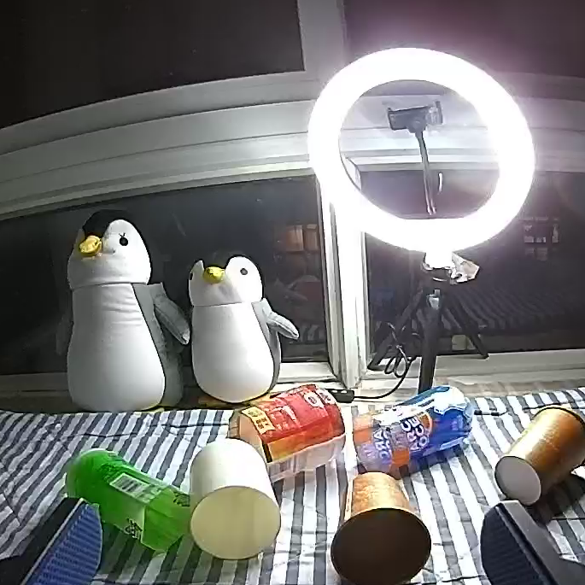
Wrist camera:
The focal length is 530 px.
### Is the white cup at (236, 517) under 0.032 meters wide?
no

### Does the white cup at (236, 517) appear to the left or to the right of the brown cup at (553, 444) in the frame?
left

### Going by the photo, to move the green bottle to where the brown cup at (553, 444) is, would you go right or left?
right

